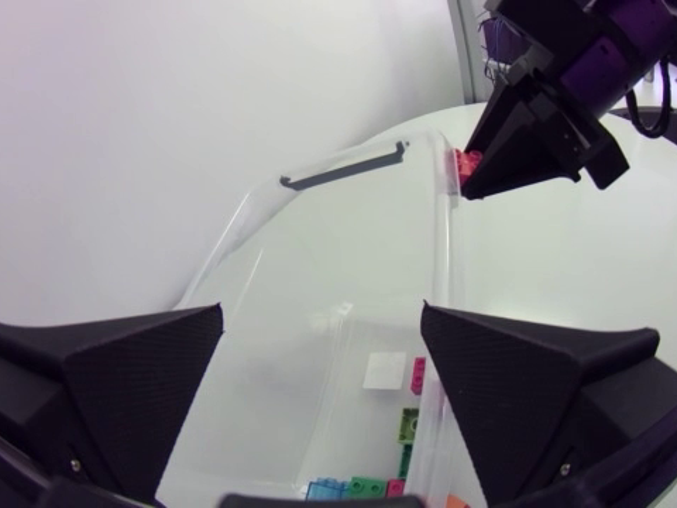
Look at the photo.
> If I'm looking through this camera, how far away is the spot at (123, 268)? A rough figure will do.
About 42 cm
> Quick one: depth of the spot at (169, 361)? A rough figure will do.
About 7 cm
> At what distance from the camera does the spot at (515, 116) appear? A rough figure will do.
About 15 cm
> Find the depth of the spot at (134, 144). A rough figure will do.
About 38 cm
> Is it the spot at (279, 456) or the spot at (336, 336) that's farther from the camera?
The spot at (336, 336)
> How far apart, point to point, are the spot at (279, 456) and the spot at (336, 336)? A rough figure will do.
About 16 cm
> Quick one: depth of the spot at (227, 28)? A rough figure will do.
About 43 cm
